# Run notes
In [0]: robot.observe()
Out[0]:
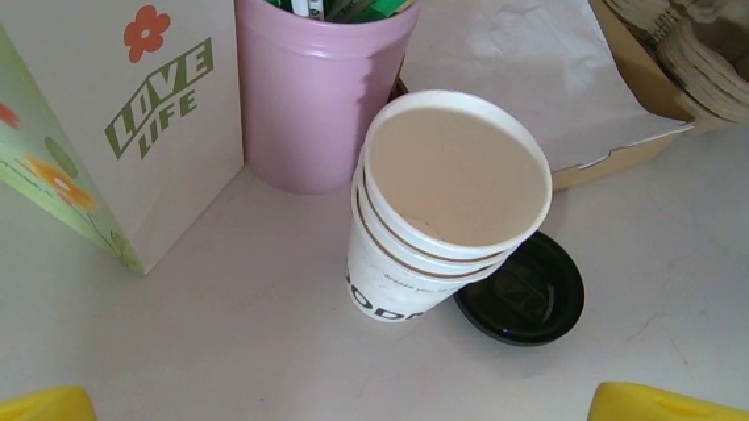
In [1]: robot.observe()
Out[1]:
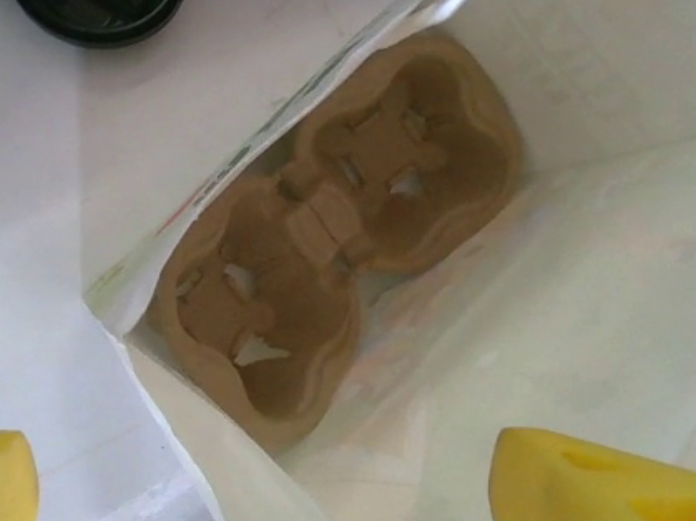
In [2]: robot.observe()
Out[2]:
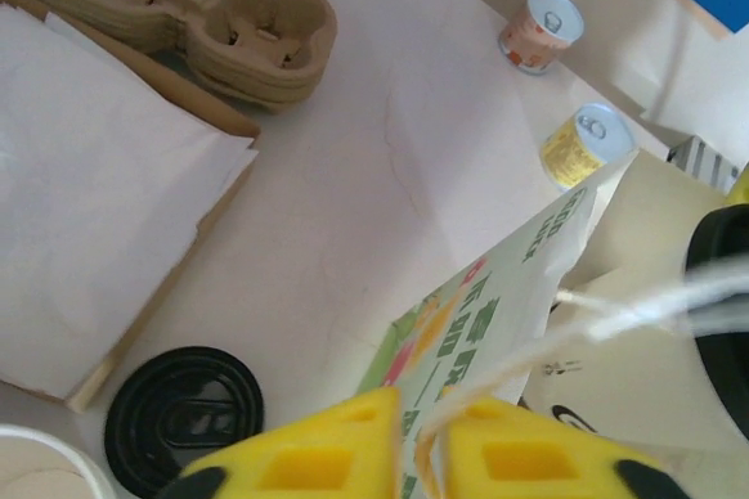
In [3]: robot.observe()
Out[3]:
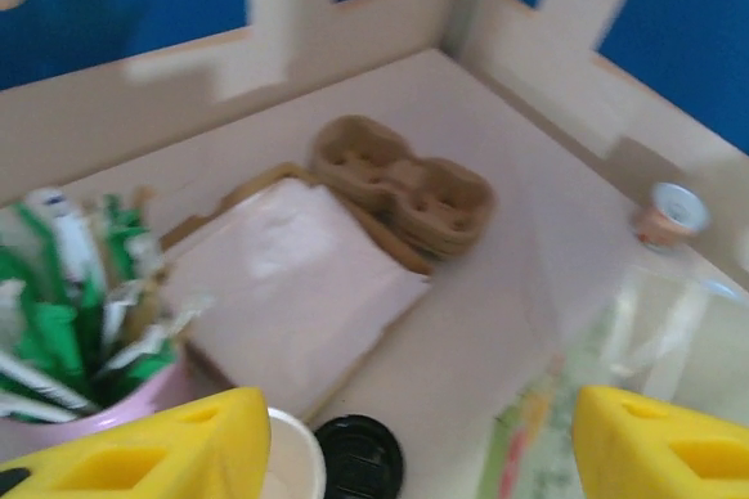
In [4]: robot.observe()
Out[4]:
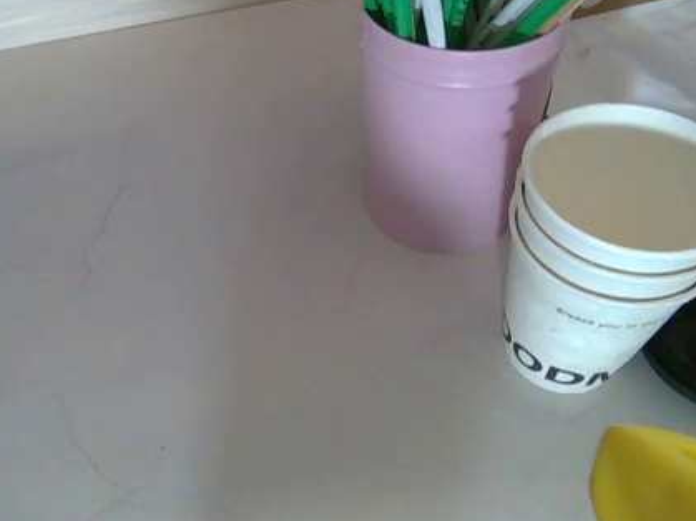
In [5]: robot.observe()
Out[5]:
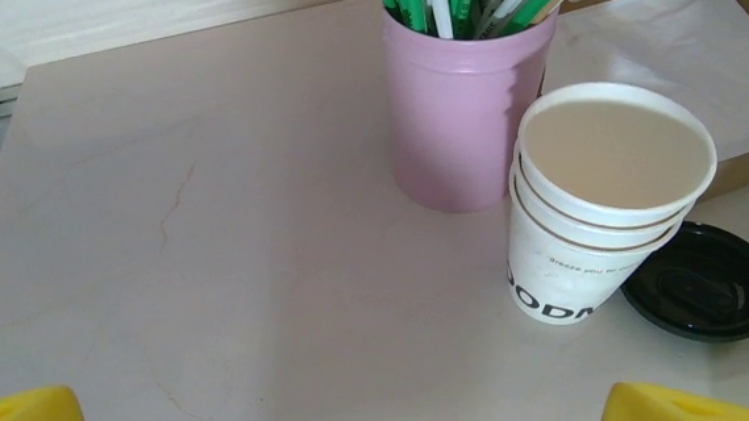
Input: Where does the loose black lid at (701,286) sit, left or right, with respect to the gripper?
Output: Relative to my fingers, the loose black lid at (701,286) is on my right.
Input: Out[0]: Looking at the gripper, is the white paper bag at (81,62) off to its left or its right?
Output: Relative to my fingers, the white paper bag at (81,62) is on my left.
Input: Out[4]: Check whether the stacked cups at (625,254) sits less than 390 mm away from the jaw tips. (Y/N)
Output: Y
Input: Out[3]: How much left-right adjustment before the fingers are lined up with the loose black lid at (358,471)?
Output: Taken left-right from the claw, the loose black lid at (358,471) is located 50 mm left.
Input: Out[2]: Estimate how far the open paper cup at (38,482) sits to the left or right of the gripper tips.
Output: For the fingers to line up with the open paper cup at (38,482), the hand should shift 194 mm left.
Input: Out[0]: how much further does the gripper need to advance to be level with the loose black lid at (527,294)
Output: The remaining forward travel before the fingers are even with the loose black lid at (527,294) is 233 mm.
